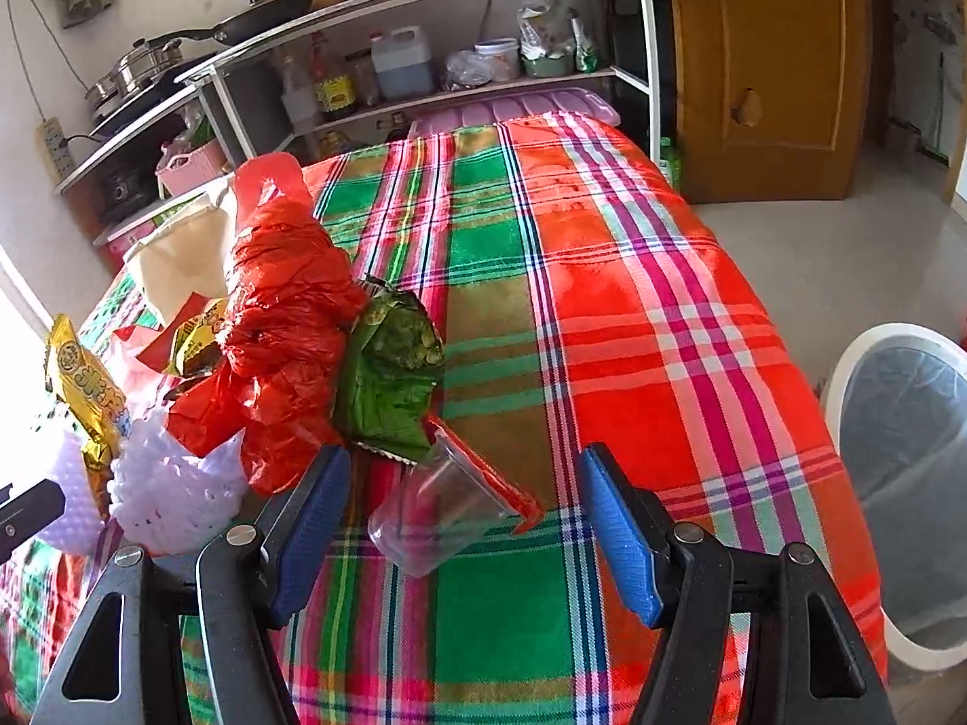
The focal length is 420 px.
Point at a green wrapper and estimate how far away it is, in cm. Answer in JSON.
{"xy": [393, 365], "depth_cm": 16.2}
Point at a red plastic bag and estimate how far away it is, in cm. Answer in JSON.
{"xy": [295, 298], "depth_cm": 12.3}
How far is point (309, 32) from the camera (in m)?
0.857
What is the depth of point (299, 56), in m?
0.916
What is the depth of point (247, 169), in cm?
13.1
